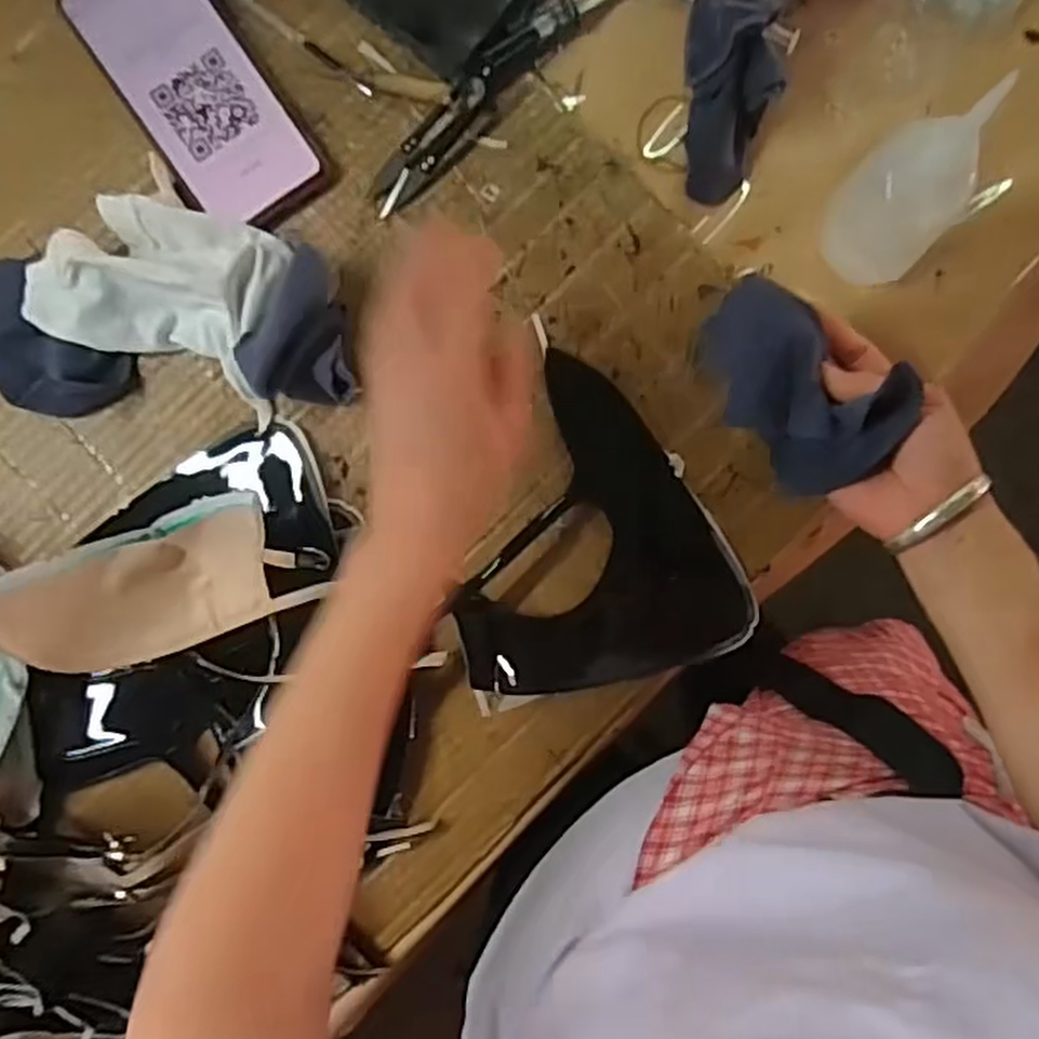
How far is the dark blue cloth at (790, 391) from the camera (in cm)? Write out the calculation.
Edge pixels: (699, 331), (897, 454)
Physical span ≈ 12.2 cm
Span in pixels = sqrt((897 - 699)^2 + (454 - 331)^2) = 233 px
Focal length ≈ 830 px
Distance = focal length * physical span / span in pixels = 830 * 12.2 / 233 = 43.5 cm
